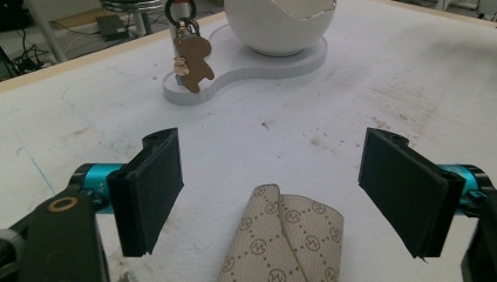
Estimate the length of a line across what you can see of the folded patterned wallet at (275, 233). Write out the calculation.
True size ~ 6.4 cm
Endpoints: (236, 233), (342, 233)
Size in the image = 342 - 236 = 106 px
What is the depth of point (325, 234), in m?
0.146
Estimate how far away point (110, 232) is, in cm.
16.8
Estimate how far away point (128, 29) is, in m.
1.856
